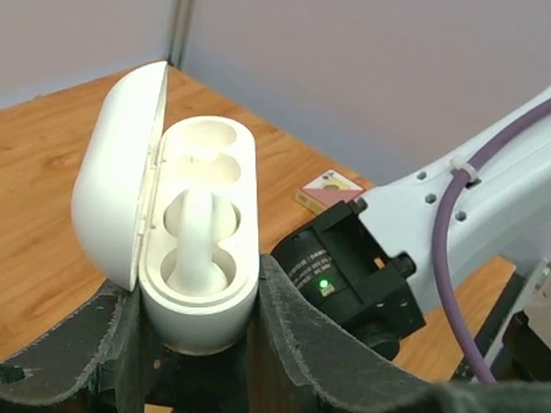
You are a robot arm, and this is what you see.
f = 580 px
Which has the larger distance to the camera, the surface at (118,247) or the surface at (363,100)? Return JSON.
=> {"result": "surface at (363,100)"}
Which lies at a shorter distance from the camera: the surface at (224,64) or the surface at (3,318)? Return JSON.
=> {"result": "surface at (3,318)"}
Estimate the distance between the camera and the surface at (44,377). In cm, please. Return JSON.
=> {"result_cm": 7.3}
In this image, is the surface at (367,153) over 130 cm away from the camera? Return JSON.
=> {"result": false}
